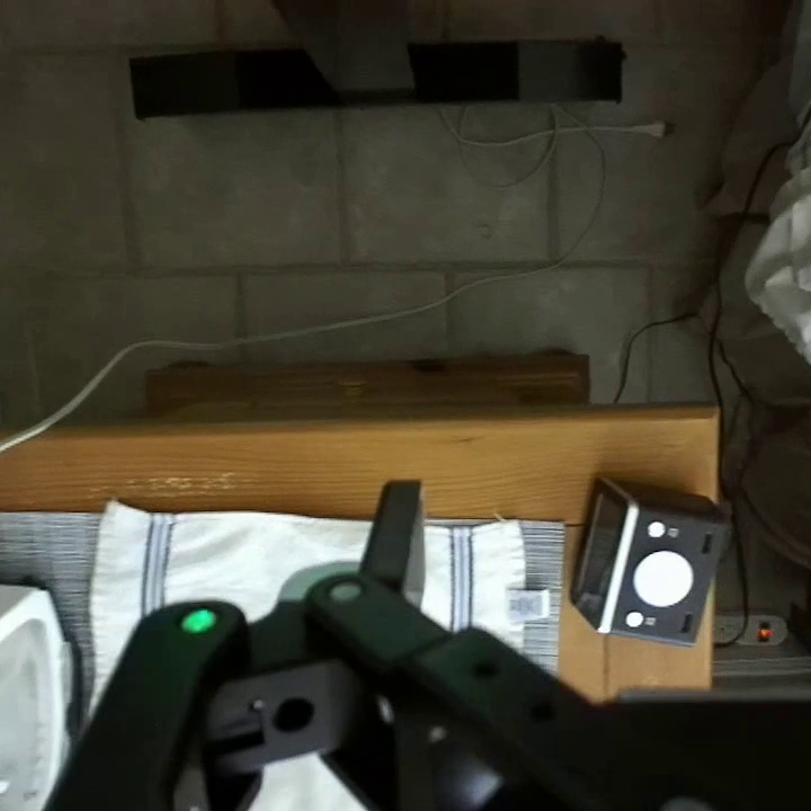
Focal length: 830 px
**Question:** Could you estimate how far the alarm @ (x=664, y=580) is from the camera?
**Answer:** About 56.2 cm.

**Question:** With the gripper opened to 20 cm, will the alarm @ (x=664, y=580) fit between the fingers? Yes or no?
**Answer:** Yes.

